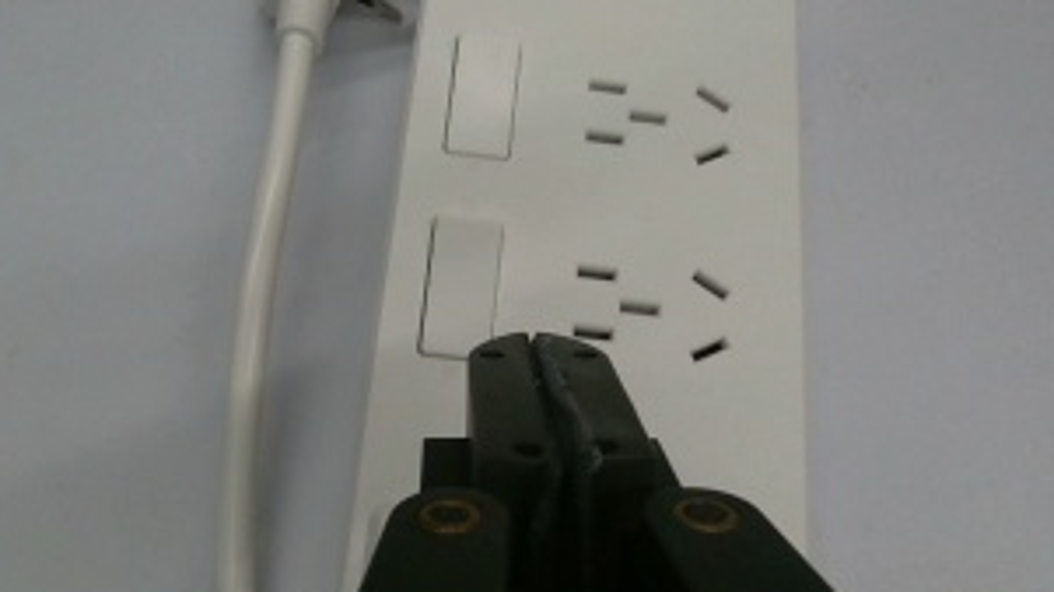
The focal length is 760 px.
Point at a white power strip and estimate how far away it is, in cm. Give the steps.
Location: (614, 236)
Opposite edges: (386, 280), (800, 280)
Span in the image = 800 - 386 = 414 px
Actual span ≈ 8.5 cm
Depth = focal length · actual span / span in the image = 760 · 8.5 / 414 = 15.6 cm
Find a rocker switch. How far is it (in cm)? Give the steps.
Location: (460, 288)
Opposite edges: (424, 285), (494, 293)
Span in the image = √((494 - 424)² + (293 - 285)²) = 70 px
Actual span ≈ 1.4 cm
Depth = focal length · actual span / span in the image = 760 · 1.4 / 70 = 15.2 cm
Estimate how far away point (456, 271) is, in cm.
15.1
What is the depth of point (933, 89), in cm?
20.1
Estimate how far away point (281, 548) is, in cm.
15.8
